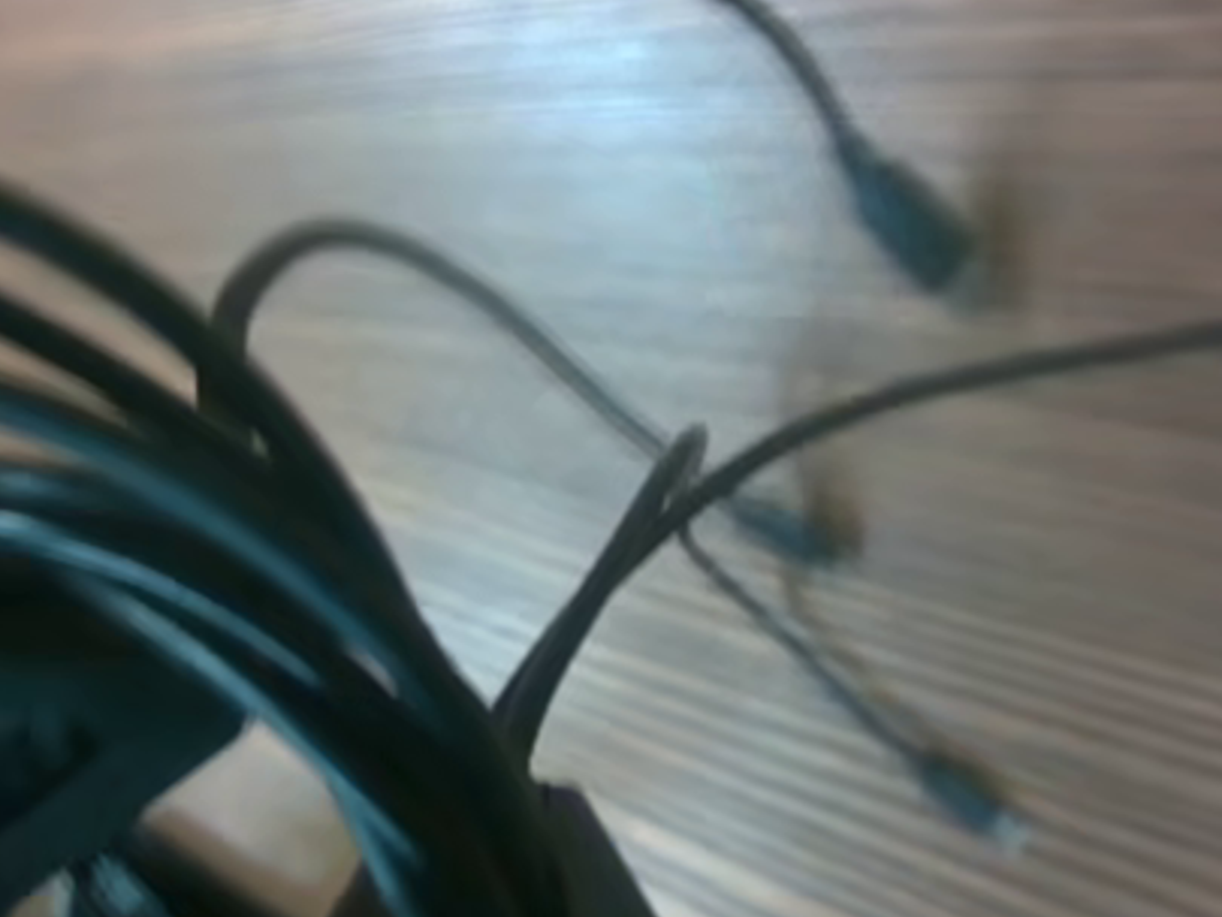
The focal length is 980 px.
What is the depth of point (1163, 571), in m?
0.19
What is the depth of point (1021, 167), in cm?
19.2
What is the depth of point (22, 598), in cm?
9.6
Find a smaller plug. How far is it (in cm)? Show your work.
Pixel: (912, 221)
Endpoints: (842, 142), (962, 278)
Apparent size = sqrt((962 - 842)^2 + (278 - 142)^2) = 181 px
Real size: about 3.9 cm
Distance from the camera = focal length * real size / apparent size = 980 * 3.9 / 181 = 21.1 cm
